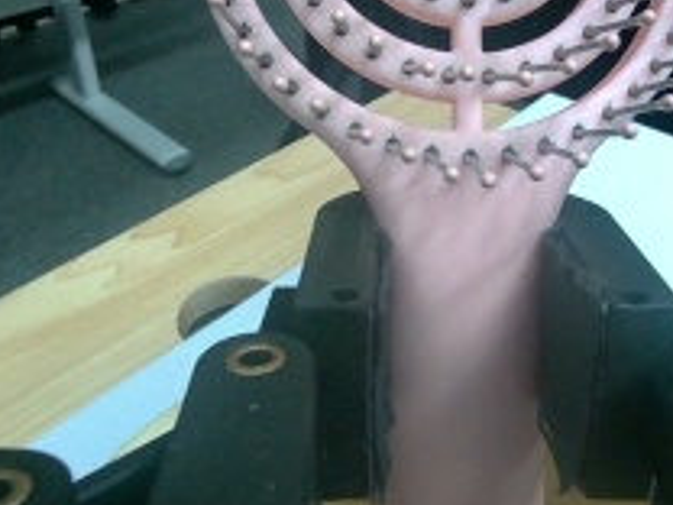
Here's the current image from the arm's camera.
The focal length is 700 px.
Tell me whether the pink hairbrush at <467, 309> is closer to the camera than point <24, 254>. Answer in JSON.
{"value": true}
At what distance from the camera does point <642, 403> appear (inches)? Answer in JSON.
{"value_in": 3.0}
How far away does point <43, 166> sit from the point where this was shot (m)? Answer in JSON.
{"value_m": 1.528}
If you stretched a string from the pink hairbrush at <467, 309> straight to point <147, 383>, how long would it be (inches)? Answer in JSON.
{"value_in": 7.8}
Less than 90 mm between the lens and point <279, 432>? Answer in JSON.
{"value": true}
